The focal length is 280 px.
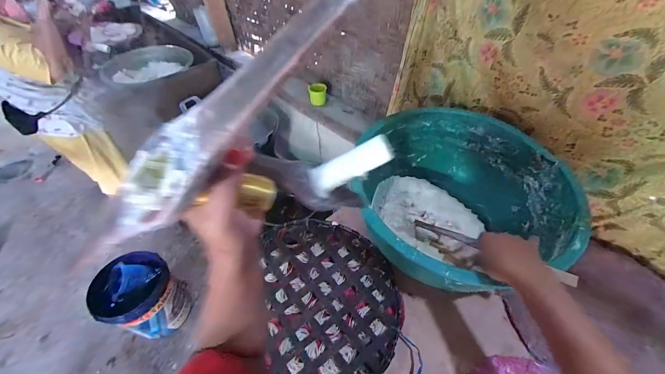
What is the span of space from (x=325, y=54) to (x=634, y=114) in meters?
1.014

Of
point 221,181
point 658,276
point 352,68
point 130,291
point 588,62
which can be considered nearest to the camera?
point 221,181

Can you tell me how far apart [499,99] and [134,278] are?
159.1 centimetres

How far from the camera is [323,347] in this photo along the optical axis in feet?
1.767

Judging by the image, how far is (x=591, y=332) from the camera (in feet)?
1.054

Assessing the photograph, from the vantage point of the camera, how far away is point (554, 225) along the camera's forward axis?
0.589 m

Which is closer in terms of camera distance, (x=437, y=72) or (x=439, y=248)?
(x=439, y=248)

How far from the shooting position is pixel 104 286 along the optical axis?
1244 mm

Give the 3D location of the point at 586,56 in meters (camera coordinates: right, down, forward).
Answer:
(0.475, -0.244, 0.532)

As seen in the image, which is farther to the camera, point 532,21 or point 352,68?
point 352,68

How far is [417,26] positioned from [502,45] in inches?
8.93

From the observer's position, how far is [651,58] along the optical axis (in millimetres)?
475

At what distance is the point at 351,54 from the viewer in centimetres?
111.4

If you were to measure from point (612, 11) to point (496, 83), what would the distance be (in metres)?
0.226

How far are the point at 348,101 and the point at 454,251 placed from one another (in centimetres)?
86.0

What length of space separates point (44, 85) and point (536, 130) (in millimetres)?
1859

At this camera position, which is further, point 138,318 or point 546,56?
point 138,318

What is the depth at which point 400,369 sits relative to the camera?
537 millimetres

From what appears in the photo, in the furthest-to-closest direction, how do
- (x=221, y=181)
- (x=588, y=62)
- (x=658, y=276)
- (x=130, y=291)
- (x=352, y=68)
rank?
1. (x=130, y=291)
2. (x=352, y=68)
3. (x=658, y=276)
4. (x=588, y=62)
5. (x=221, y=181)

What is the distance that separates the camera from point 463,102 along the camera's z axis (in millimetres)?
763

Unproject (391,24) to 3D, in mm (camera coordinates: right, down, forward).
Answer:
(191, -522, 916)

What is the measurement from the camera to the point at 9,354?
143.2cm

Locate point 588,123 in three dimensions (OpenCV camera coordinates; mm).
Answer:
(530, -131, 589)
